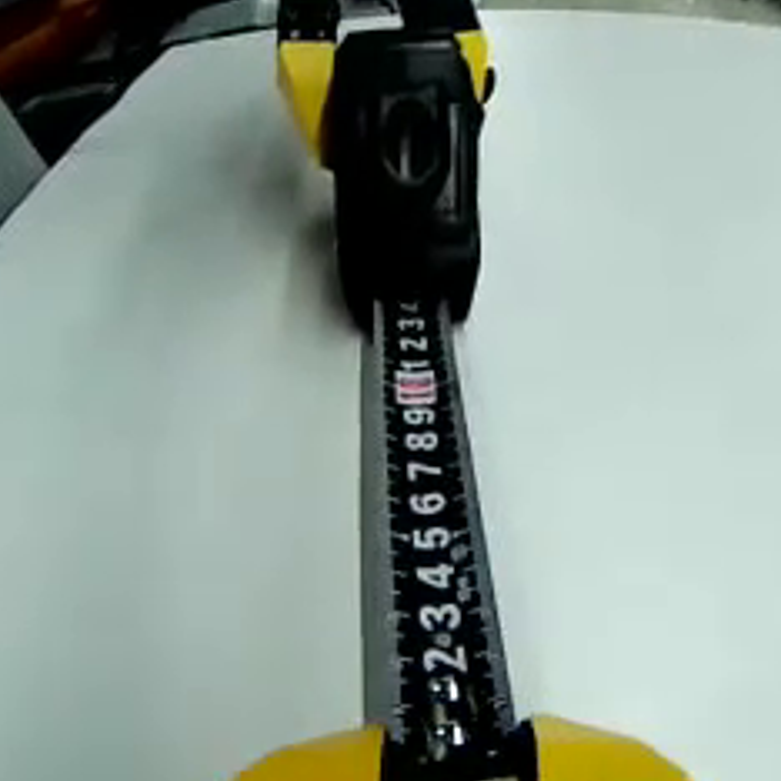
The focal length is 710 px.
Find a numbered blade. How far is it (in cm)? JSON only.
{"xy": [435, 662], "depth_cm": 12.8}
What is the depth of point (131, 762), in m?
0.128
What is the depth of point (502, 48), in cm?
49.0
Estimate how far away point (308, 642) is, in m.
0.153
